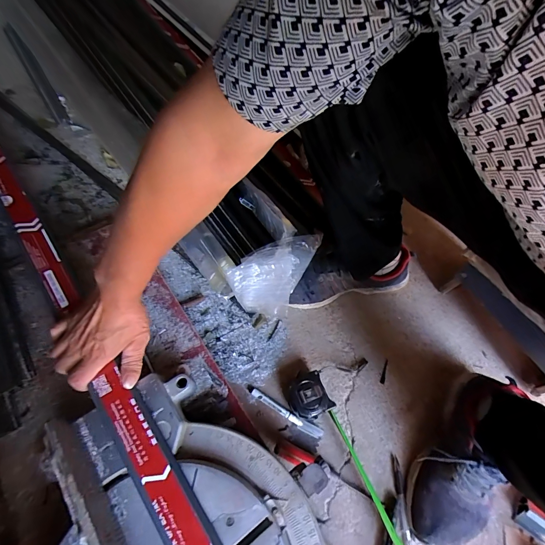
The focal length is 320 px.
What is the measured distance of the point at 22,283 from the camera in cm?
57.1

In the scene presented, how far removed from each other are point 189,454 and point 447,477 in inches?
14.84

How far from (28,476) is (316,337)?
19.20 inches

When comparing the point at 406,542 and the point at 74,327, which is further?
the point at 406,542

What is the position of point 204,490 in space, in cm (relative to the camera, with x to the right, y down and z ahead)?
(-8.4, 26.9, 40.1)

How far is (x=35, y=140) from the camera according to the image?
0.754 meters

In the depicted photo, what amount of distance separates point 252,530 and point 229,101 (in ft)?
1.521

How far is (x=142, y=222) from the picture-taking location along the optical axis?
0.334 meters

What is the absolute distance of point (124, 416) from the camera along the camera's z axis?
412 mm

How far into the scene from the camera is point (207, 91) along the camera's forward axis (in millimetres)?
245

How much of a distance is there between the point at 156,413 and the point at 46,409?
0.193 m

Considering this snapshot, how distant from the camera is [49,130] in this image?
771 mm

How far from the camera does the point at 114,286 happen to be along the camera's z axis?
0.385m

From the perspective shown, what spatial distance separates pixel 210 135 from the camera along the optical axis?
270 mm

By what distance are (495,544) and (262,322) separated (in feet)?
1.629

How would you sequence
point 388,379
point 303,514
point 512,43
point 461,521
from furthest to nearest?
point 388,379
point 461,521
point 303,514
point 512,43

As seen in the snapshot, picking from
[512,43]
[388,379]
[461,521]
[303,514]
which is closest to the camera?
[512,43]

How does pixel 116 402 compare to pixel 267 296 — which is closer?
pixel 116 402

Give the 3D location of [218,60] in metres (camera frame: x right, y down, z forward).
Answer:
(-0.040, -0.157, 0.240)

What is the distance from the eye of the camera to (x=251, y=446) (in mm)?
449

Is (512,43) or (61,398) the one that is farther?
(61,398)

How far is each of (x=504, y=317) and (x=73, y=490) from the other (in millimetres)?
694

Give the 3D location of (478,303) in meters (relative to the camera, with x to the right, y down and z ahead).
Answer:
(0.401, 0.060, 0.631)
